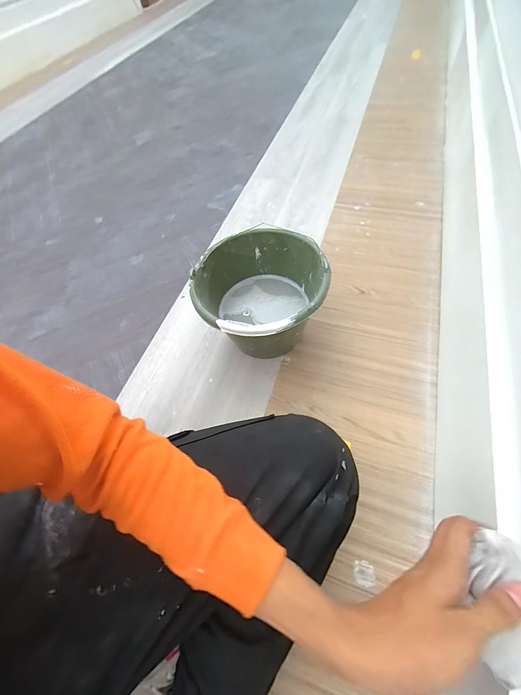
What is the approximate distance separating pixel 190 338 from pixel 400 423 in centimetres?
46.2

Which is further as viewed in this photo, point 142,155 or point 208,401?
point 142,155

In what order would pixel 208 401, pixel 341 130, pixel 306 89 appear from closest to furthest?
pixel 208 401 → pixel 341 130 → pixel 306 89

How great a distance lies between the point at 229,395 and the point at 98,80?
2157mm

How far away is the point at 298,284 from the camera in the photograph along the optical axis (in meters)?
0.653

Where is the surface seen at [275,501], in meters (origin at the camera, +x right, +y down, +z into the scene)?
(0.016, 0.166, 0.333)

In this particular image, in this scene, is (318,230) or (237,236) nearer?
(237,236)

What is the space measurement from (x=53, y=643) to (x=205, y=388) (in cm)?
39.5

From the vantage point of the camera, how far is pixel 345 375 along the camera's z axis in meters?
0.614

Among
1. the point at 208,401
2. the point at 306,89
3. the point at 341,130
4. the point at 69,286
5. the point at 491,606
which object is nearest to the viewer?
the point at 491,606

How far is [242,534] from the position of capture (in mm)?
257

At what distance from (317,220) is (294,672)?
0.948 metres

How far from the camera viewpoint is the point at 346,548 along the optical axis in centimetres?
46.3

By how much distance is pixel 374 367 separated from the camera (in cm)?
61.9

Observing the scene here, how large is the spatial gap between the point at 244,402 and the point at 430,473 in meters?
0.339

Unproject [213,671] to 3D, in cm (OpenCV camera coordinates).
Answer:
(-4.6, 31.8, 30.2)

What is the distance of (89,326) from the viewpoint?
2.407 feet

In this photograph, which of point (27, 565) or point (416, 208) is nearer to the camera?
point (27, 565)

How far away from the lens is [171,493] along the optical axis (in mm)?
271

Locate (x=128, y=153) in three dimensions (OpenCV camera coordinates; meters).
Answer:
(-0.529, -0.776, 1.232)

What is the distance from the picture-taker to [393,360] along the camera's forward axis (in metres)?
0.623

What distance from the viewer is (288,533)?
328 millimetres

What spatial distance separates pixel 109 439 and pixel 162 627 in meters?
0.188
